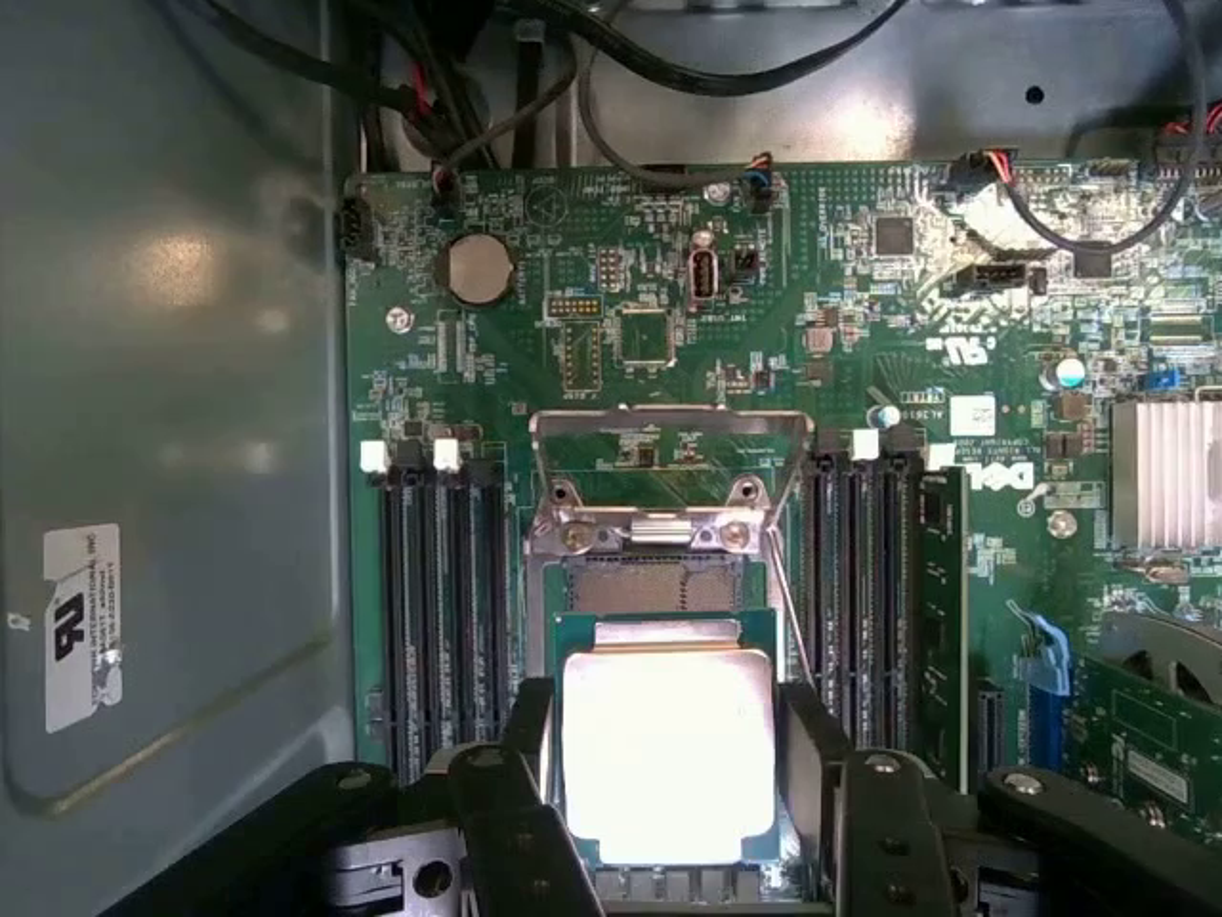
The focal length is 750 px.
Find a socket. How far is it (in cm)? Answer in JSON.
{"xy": [659, 591], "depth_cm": 22.2}
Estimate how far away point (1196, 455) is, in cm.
21.0
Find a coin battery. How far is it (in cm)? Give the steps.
Pixel: (476, 270)
Endpoints: (434, 270), (514, 270)
Apparent span = 514 - 434 = 80 px
Actual span ≈ 2.4 cm
Distance = focal length * actual span / apparent span = 750 * 2.4 / 80 = 22.5 cm
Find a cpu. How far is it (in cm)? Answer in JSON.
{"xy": [667, 757], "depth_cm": 13.3}
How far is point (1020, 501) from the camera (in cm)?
22.2
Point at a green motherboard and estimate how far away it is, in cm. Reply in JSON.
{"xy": [898, 342], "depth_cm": 22.1}
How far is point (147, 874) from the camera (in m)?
0.131
